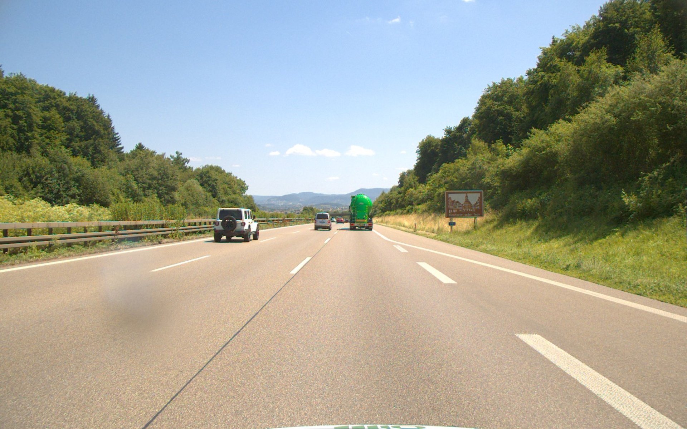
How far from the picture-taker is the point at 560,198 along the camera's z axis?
113 ft

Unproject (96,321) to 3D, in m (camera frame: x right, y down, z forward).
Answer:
(-3.66, 1.53, 8.37)

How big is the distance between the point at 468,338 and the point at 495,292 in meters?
4.66

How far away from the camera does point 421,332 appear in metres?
7.73

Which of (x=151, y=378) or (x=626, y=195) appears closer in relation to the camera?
(x=151, y=378)

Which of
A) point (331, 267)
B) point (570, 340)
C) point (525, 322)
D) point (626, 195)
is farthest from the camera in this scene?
point (626, 195)

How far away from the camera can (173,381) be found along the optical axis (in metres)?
5.35

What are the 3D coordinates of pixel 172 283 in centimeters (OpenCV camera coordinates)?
(-396, 155, 1294)

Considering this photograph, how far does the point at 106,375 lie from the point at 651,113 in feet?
80.5

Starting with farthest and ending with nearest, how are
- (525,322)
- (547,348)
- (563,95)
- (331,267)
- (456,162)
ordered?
(456,162) > (563,95) > (331,267) > (525,322) > (547,348)

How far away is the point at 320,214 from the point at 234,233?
31070mm

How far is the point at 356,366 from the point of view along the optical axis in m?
5.93

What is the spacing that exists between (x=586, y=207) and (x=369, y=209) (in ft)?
120

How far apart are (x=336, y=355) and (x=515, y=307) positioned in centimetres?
453

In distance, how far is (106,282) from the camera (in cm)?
1295

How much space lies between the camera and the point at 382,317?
8766mm

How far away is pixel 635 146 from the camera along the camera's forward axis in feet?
94.8

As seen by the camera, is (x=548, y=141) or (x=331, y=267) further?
(x=548, y=141)

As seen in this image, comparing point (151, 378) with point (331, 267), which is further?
point (331, 267)

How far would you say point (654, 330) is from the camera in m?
7.95

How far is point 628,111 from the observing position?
1078 inches

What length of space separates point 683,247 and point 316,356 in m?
15.1

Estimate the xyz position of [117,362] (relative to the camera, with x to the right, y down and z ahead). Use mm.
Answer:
(-2391, 1497, 5974)
